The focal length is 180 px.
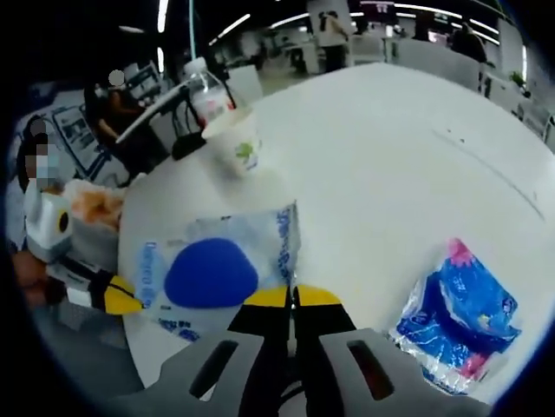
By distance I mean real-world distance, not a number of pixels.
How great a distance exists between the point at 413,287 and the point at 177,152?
475mm

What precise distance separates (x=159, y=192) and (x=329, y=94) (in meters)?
0.445

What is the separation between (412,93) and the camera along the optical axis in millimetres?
328

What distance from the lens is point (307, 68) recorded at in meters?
3.129

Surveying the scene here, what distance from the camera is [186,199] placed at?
0.851 ft

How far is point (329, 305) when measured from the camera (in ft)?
0.251

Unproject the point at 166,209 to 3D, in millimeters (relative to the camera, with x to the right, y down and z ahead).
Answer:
(-196, 10, 258)

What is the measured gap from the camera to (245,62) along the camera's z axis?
11.436ft

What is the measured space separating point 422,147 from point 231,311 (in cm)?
30.5

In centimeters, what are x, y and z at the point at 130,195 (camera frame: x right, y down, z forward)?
(-41.0, -2.0, 35.7)

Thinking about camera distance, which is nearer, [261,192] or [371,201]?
[371,201]

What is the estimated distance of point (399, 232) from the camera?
14.4cm

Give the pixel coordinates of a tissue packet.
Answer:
(460, 317)

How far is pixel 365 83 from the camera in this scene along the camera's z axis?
41.0 cm

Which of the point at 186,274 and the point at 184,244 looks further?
the point at 184,244

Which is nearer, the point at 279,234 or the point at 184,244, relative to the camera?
the point at 279,234

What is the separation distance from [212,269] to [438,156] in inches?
12.17

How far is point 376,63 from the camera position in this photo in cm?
61.8
